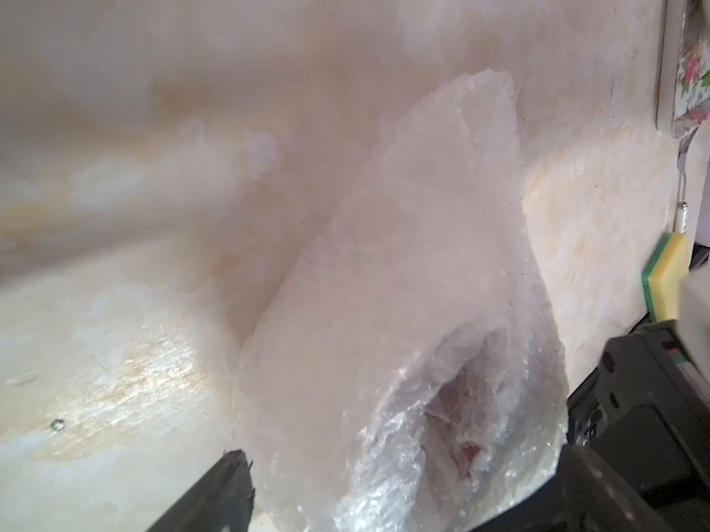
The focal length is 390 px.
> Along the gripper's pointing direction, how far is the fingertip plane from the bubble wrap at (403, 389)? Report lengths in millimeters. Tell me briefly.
The bubble wrap at (403, 389): 24 mm.
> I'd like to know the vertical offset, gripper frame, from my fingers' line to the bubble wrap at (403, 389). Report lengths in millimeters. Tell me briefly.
It's 5 mm up.
